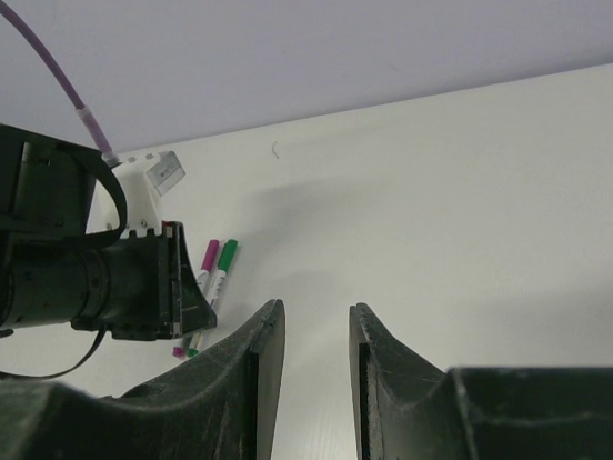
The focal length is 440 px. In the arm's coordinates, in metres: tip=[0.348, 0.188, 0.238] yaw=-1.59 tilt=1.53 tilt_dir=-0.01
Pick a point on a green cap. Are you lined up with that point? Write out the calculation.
Green cap: at (230, 247)
Going straight down, the gripper lands at: (424, 458)
Offset right in the image ~ -0.188 m
Offset up in the image ~ 0.231 m
Image right, in the arm's axes = (cos(yaw), sin(yaw)) = (cos(-1.59), sin(-1.59)) = (-0.019, -1.000)
Image up, in the arm's axes = (-sin(yaw), cos(yaw)) = (1.000, -0.019)
Move = offset right * image right + offset up * image up = -0.188 * (-0.019, -1.000) + 0.231 * (1.000, -0.019) = (0.235, 0.184) m
New position = tip + move = (0.348, 0.188) + (0.235, 0.184) = (0.583, 0.372) m
Length of the move = sqrt(0.235**2 + 0.184**2) = 0.298 m
Lined up (within 0.02 m)? 0.298 >= 0.02, so no
